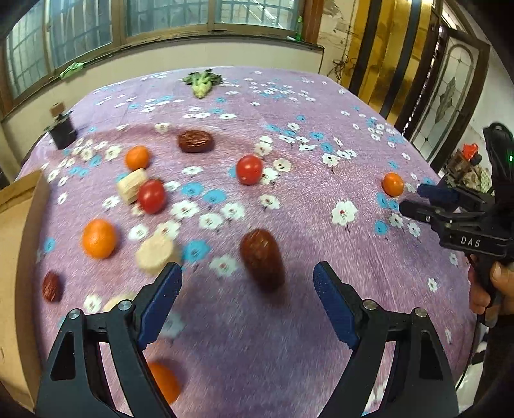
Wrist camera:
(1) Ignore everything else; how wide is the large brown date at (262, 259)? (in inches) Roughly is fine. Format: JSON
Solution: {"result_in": 1}
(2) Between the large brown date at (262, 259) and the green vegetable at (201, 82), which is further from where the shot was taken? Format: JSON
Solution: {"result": "green vegetable"}
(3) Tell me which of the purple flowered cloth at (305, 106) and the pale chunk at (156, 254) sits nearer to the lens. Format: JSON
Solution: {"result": "pale chunk"}
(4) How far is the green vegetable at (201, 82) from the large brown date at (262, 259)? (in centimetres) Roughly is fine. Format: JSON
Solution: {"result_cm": 41}
